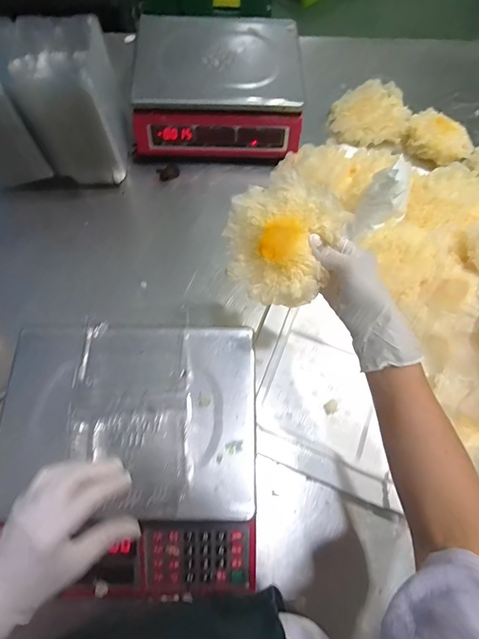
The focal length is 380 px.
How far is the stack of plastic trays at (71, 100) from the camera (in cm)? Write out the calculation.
Edges: (80, 14), (80, 184)
True size ≈ 27.8 cm
Apparent size = 184 - 14 = 170 px
Depth = focal length × true size / apparent size = 380 × 27.8 / 170 = 62.1 cm
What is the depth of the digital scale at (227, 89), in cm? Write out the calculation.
Edges: (131, 90), (304, 90)
True size ≈ 32.2 cm
Apparent size = 304 - 131 = 173 px
Depth = focal length × true size / apparent size = 380 × 32.2 / 173 = 70.7 cm
